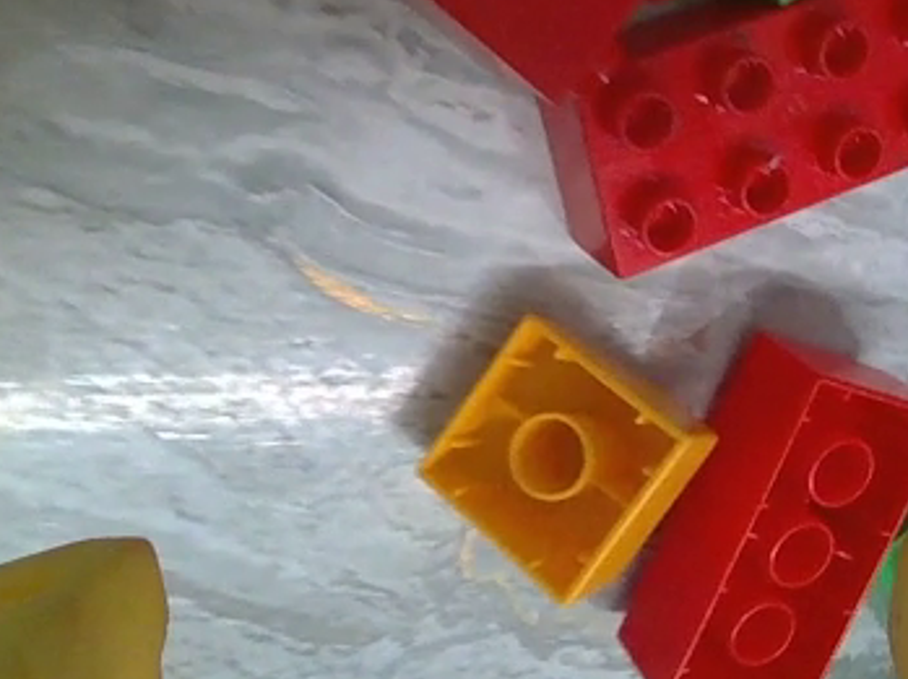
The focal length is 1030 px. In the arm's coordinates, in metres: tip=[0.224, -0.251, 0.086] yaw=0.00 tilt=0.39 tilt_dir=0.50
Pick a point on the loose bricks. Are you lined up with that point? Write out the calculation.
Loose bricks: at (784, 118)
Where the gripper would land: (363, 319)
Error right in the image ≈ 0.060 m
Error up in the image ≈ 0.032 m
Image right, in the arm's axes = (cos(yaw), sin(yaw)) = (cos(0.00), sin(0.00)) = (1.000, 0.000)
Image up, in the arm's axes = (-sin(yaw), cos(yaw)) = (0.000, 1.000)
Move = error right * image right + error up * image up = 0.060 * (1.000, 0.000) + 0.032 * (0.000, 1.000) = (0.060, 0.032) m
Goal = tip + move = (0.224, -0.251) + (0.060, 0.032) = (0.284, -0.219) m
Distance to move = sqrt(0.060^2 + 0.032^2) = 0.068 m
Lined up (within 0.02 m)? 0.068 >= 0.02, so no
